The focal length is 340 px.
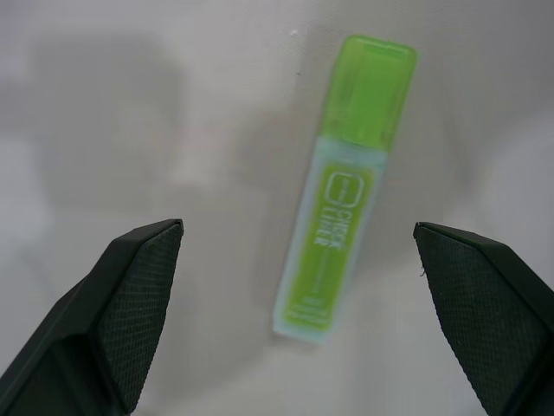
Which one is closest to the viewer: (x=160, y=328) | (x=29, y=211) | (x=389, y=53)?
(x=160, y=328)

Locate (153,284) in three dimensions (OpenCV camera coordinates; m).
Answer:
(-0.029, 0.018, 0.081)

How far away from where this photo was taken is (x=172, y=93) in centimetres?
12.6

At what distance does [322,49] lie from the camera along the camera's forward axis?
117 millimetres

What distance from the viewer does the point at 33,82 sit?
12.9cm

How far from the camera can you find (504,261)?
0.070 m

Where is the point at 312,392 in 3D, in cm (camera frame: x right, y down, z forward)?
(1.6, 8.0, 14.7)

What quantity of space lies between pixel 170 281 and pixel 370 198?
0.234ft

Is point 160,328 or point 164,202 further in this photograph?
point 164,202

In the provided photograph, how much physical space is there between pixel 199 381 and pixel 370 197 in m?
0.107

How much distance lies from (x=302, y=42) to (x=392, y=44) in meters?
0.030

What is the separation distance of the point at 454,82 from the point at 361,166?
0.042 metres

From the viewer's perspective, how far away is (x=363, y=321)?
0.133m

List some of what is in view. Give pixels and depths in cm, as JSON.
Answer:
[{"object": "lime-green marker", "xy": [345, 182], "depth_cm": 11.9}]

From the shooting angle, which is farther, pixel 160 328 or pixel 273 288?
pixel 273 288

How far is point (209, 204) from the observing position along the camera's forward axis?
13.4 centimetres

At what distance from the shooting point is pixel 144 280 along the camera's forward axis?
0.075 m

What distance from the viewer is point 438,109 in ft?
0.379
